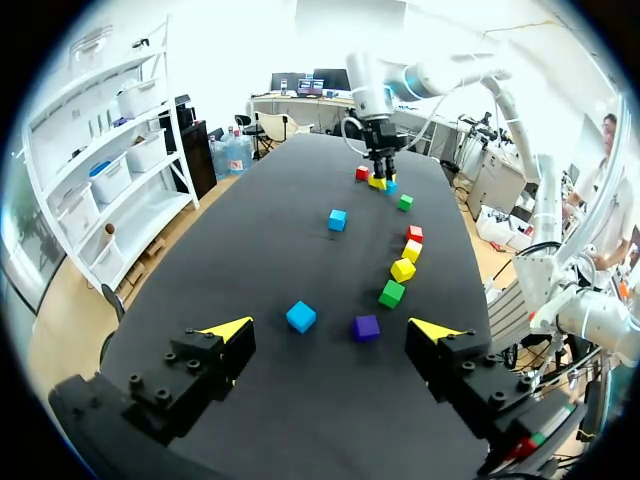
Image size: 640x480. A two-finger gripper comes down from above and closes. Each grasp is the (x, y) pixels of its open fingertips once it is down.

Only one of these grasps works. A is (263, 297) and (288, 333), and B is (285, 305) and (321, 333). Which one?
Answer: B

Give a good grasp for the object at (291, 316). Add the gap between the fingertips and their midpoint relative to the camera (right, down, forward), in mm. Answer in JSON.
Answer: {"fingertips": [[286, 303], [318, 337]], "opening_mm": 74, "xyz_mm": [-42, 113, 297]}

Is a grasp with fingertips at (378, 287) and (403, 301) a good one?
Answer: Yes

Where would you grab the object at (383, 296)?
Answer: [[376, 290], [402, 304]]

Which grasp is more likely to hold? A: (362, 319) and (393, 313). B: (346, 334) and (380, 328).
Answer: B

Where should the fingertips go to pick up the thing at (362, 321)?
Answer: [[361, 312], [375, 348]]

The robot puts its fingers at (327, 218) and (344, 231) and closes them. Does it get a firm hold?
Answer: Yes

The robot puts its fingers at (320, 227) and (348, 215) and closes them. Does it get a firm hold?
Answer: Yes

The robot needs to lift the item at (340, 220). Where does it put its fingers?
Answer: [[325, 221], [348, 226]]

